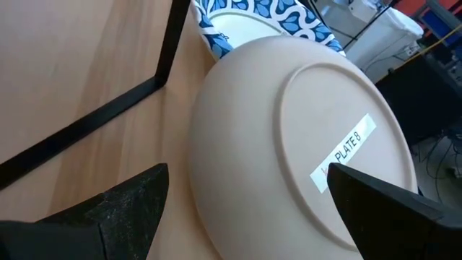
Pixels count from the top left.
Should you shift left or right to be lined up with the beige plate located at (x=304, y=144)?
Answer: Right, I think.
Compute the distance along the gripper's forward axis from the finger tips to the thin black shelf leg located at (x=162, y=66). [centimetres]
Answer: It's 8.0 centimetres.
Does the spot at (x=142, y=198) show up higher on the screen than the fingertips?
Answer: No.
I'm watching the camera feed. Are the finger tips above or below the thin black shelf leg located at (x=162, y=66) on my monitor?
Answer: The finger tips appear below the thin black shelf leg located at (x=162, y=66) in the photo.
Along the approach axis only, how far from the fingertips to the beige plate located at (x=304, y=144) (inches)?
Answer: Looks like 0.8 inches.
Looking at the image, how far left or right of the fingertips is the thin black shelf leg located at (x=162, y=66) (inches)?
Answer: Probably 2.4 inches left.
